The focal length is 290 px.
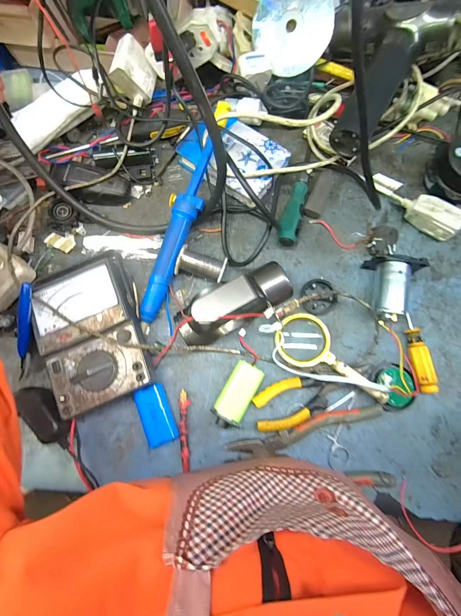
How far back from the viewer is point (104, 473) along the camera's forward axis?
0.36 m

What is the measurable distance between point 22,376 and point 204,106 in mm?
382

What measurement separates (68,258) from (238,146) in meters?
0.29

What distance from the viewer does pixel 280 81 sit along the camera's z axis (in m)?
0.47

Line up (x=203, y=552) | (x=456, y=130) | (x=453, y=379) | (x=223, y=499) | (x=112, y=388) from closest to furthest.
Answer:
1. (x=203, y=552)
2. (x=223, y=499)
3. (x=112, y=388)
4. (x=453, y=379)
5. (x=456, y=130)

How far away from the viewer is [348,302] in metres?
0.40

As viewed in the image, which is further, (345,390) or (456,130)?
(456,130)

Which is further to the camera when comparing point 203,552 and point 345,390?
point 345,390

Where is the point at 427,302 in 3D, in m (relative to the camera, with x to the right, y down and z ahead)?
(0.268, -0.008, 0.395)

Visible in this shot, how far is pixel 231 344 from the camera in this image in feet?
1.28

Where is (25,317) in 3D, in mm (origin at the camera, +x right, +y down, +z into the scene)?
(-242, 11, 350)

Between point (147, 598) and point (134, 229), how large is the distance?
39.0 cm

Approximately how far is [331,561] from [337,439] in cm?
16.2

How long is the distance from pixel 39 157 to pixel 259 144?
314 millimetres

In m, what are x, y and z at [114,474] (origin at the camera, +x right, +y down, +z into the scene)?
(-0.139, 0.199, 0.356)

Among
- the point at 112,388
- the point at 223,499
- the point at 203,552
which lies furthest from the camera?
the point at 112,388

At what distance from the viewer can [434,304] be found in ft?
1.29

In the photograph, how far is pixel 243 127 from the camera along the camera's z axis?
0.44 m

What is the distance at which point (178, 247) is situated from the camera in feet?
1.26

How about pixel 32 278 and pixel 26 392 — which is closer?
pixel 26 392

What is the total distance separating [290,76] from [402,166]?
0.750ft

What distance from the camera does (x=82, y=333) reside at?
0.35 metres

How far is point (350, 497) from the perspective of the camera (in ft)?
0.80
